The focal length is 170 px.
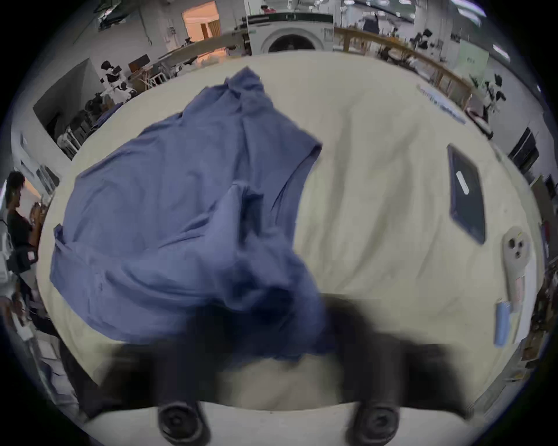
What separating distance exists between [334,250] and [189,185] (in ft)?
0.712

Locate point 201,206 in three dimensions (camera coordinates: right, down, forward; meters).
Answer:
(-0.104, -0.023, 0.207)

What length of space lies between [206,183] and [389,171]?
234 mm

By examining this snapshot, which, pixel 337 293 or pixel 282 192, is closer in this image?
pixel 337 293

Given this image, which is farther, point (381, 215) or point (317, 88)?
point (317, 88)

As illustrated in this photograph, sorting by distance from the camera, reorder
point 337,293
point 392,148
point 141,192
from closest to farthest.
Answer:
point 337,293
point 392,148
point 141,192

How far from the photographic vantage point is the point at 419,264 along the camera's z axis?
10.9 centimetres

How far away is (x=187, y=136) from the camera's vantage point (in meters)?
0.266

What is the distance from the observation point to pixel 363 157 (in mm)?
159

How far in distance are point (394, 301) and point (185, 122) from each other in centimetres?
45.9

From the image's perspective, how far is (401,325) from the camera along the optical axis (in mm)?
92

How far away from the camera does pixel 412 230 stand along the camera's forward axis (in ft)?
0.399

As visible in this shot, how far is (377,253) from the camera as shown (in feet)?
0.391

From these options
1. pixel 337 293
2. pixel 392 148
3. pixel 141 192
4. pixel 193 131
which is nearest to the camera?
pixel 337 293

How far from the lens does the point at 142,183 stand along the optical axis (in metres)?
0.234

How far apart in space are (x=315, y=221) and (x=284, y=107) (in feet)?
0.635

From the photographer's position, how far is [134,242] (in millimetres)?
182

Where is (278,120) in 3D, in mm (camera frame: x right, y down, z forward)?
(0, -178, 253)

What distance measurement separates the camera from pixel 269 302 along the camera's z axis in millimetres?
146

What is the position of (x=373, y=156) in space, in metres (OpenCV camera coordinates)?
(0.108, -0.077, 0.159)

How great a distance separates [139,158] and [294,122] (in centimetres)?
28.5

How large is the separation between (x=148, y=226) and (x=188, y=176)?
0.320 ft

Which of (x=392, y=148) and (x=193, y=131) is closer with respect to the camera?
(x=392, y=148)
